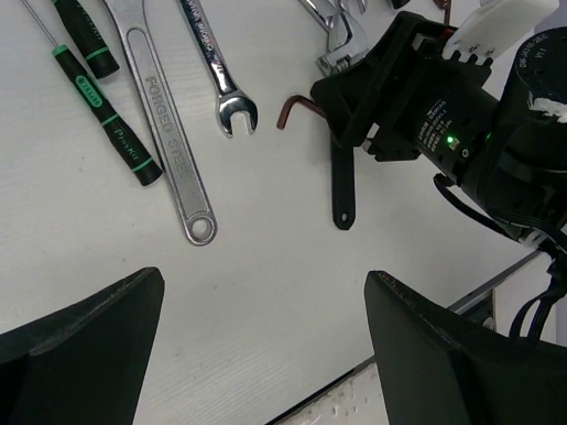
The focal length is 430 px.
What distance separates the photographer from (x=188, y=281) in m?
0.329

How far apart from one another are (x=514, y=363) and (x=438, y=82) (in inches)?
9.77

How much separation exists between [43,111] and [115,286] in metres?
0.191

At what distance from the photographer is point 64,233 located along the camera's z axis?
27.5cm

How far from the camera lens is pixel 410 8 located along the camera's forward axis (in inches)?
17.06

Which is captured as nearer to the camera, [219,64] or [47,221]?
[47,221]

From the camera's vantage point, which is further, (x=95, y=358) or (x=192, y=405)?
(x=192, y=405)

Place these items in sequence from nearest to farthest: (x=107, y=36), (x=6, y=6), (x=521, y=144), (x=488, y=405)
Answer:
(x=488, y=405) < (x=521, y=144) < (x=6, y=6) < (x=107, y=36)

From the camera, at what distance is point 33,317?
0.885 ft

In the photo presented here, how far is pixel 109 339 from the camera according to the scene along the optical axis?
0.103 metres

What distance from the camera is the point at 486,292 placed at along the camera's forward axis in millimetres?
570

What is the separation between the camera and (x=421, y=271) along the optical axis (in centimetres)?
49.0

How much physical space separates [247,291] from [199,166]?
0.111 meters

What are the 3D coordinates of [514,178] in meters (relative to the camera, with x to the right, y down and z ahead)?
(0.127, -0.018, 0.237)

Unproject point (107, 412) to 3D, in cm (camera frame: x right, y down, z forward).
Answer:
(-4.3, 4.9, 10.1)

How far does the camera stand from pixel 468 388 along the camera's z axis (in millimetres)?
71

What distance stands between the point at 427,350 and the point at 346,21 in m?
0.354

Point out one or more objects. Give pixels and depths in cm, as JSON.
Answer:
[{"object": "hex key", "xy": [292, 100], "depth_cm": 36.3}, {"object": "screwdrivers", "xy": [108, 119], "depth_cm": 27.4}]
